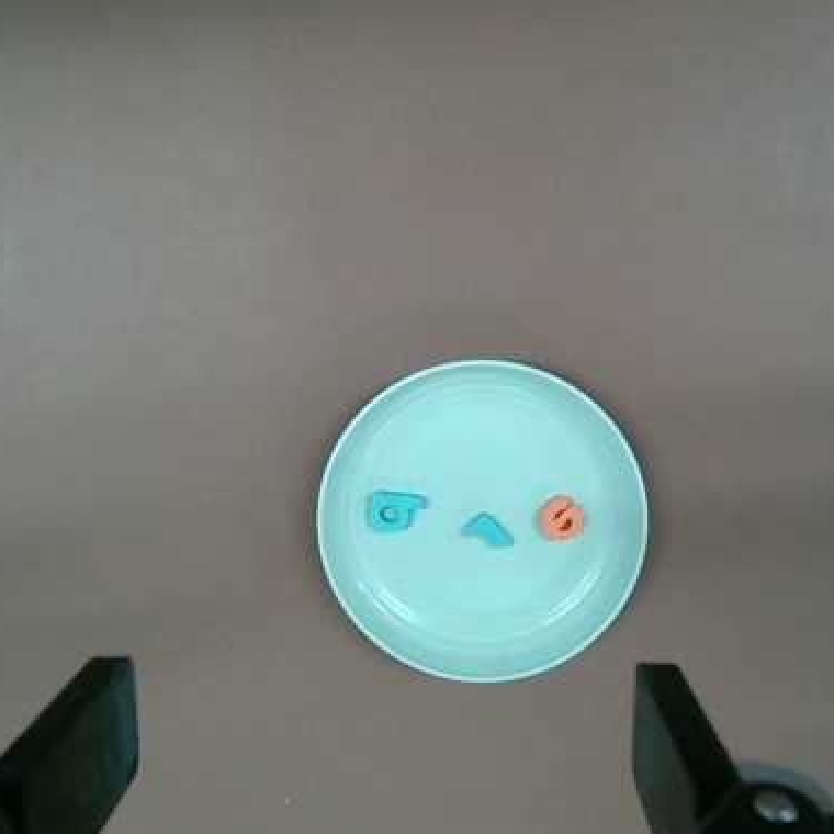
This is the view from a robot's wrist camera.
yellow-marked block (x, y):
No yellow-marked block in view.
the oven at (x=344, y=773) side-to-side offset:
Not in this picture.
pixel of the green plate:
(x=490, y=622)
